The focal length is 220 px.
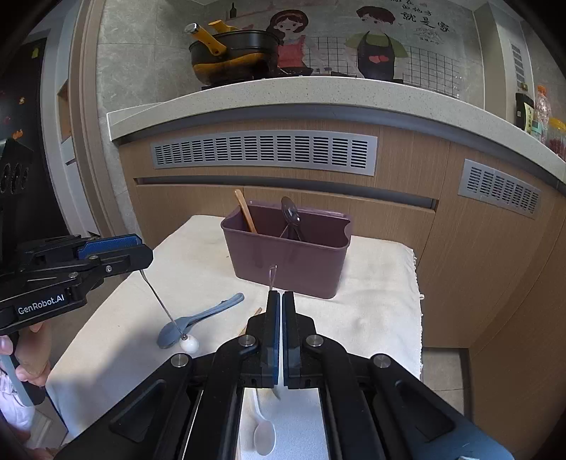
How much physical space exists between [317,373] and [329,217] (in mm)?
284

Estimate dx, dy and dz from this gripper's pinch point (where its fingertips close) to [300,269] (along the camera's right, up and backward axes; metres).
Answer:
(0.025, -0.006, -0.181)

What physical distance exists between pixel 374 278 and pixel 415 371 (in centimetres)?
18.1

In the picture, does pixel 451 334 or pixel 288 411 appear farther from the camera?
pixel 451 334

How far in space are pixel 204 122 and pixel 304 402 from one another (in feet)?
1.824

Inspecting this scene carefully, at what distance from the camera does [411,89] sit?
0.254 meters

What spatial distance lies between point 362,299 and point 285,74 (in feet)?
3.128

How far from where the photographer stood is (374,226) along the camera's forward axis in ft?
1.460

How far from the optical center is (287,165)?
43.7 cm

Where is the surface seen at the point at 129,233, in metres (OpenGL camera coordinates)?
(-0.585, 0.029, -0.693)

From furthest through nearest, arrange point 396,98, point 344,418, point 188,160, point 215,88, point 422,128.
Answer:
point 188,160
point 215,88
point 422,128
point 396,98
point 344,418

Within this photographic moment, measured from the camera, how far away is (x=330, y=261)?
0.282 metres

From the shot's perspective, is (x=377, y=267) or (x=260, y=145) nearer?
(x=377, y=267)

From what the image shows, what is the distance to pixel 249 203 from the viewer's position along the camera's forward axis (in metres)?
0.376

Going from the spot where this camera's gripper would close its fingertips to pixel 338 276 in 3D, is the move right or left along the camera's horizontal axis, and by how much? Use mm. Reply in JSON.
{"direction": "right", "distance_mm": 80}

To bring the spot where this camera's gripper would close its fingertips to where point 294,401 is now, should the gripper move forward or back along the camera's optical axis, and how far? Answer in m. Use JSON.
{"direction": "forward", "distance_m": 0.070}

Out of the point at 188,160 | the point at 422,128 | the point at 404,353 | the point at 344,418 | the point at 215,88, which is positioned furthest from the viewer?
the point at 188,160

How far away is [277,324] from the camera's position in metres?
0.094

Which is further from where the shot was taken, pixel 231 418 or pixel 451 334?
pixel 451 334

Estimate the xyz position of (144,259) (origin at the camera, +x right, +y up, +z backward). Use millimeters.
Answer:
(-103, -14, -140)

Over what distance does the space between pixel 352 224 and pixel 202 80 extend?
2.257ft

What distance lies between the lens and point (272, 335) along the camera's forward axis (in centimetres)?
8.4

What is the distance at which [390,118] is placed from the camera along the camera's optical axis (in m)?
0.318

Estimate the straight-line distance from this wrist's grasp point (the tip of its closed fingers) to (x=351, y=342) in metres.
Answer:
0.187

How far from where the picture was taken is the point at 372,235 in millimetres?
457

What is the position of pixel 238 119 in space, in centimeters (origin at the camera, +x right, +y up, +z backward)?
(-9.3, 26.0, -41.2)

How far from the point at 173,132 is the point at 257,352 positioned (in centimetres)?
58.2
